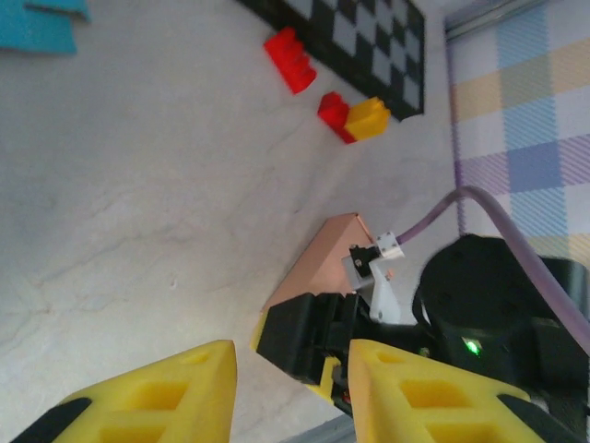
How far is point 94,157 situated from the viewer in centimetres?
26.4

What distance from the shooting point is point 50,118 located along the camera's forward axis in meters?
0.247

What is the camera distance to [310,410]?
15.40 inches

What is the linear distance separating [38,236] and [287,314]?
0.579ft

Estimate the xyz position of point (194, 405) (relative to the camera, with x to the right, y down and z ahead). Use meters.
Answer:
(-0.016, 0.031, 0.061)

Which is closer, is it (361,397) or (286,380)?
(361,397)

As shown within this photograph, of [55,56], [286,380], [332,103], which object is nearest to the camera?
[55,56]

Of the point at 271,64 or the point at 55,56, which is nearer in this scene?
the point at 55,56

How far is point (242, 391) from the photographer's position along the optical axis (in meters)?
0.334

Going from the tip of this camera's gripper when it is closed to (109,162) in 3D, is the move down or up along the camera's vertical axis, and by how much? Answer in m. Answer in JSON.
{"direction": "up", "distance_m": 0.080}

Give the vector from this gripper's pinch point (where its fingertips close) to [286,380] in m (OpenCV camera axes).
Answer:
(-0.004, 0.127, 0.278)

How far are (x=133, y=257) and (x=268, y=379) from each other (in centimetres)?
18.0

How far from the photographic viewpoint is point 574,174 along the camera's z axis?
25.48 inches

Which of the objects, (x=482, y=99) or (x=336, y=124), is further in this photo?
(x=482, y=99)

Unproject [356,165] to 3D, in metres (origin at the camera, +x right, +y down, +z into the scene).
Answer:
(0.090, -0.077, 0.490)

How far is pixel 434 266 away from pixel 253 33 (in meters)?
0.318

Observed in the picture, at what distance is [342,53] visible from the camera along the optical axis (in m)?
0.432

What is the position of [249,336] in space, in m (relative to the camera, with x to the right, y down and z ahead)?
(-0.038, 0.108, 0.345)

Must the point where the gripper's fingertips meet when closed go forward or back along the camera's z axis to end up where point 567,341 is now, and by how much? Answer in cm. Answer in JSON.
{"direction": "forward", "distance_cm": 4.9}

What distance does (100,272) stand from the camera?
0.260m

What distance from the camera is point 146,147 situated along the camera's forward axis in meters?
0.292

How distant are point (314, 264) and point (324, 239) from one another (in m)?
0.037

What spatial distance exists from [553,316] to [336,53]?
0.381 meters

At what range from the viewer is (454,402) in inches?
2.64

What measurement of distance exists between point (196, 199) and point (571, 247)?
0.673m

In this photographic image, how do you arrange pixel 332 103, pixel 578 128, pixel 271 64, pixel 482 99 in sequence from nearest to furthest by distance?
pixel 271 64 → pixel 332 103 → pixel 578 128 → pixel 482 99

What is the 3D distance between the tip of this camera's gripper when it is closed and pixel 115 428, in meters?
0.046
